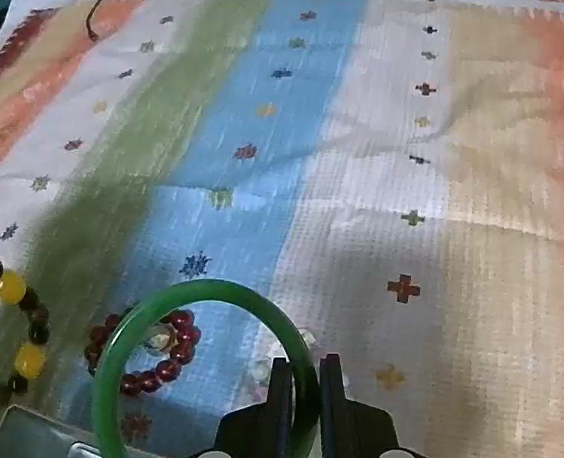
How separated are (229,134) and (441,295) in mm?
232

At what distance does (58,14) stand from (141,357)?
0.673 meters

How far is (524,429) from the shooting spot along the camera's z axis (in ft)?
0.706

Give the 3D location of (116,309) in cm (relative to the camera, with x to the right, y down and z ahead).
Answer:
(-11.5, 5.4, 30.8)

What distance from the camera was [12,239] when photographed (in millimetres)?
363

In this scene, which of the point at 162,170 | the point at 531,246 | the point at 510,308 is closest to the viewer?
the point at 510,308

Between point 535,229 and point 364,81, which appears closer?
point 535,229

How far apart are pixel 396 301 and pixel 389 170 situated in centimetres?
11.3

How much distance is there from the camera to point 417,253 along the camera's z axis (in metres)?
0.296

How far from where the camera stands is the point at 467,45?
458 mm

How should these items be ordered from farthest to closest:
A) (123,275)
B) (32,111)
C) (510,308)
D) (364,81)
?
(32,111)
(364,81)
(123,275)
(510,308)

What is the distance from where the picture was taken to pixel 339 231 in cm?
31.7

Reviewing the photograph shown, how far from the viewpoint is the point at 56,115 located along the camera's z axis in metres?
0.481

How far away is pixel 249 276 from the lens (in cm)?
30.8

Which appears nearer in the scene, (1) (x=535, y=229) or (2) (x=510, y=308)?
(2) (x=510, y=308)

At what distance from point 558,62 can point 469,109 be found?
15.9 cm

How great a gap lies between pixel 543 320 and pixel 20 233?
0.410 meters

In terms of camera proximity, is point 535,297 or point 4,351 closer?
point 535,297

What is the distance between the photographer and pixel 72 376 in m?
0.277

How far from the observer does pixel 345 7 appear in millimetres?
537

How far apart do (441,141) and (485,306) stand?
15.2 cm

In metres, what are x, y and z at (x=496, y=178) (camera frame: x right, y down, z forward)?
(0.162, -0.041, 0.328)

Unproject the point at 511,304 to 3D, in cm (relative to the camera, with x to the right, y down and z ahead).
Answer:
(14.2, 4.6, 26.3)
